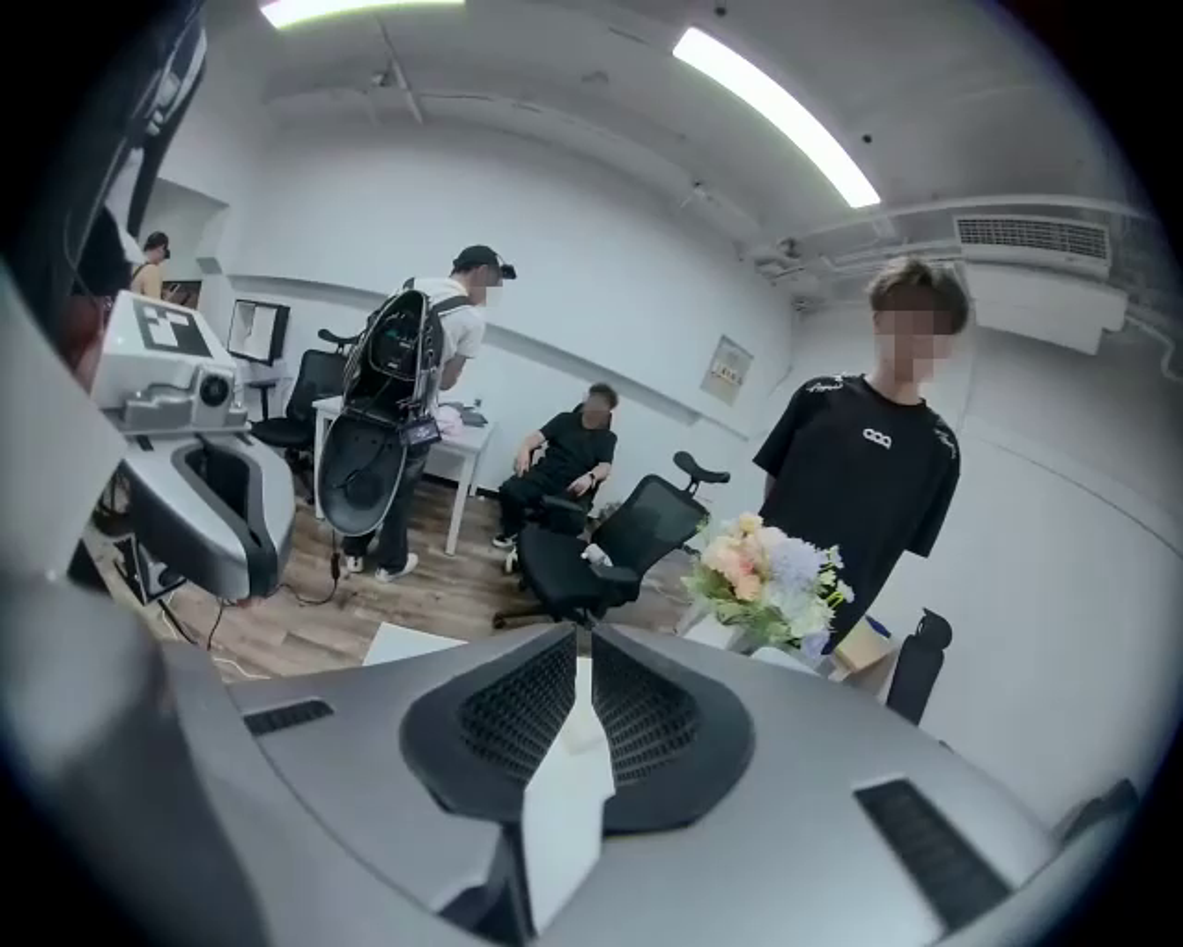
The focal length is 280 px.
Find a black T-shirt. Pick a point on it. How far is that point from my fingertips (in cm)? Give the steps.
Where the fingertips would meet: at (565, 617), depth ≈ 10.7 cm
Black T-shirt: at (577, 448), depth ≈ 197.5 cm
Ahead = object depth - fingertip depth = 197.5 - 10.7 = 186.8 cm
Right of the fingertips ≈ -3.1 cm
Down from the fingertips ≈ -31.3 cm
Total distance = √(ahead² + right² + down²) = √(186.8² + (-3.1)² + (-31.3)²) = 189.4 cm
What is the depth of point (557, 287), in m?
1.91
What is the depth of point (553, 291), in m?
1.92
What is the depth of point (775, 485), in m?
0.65
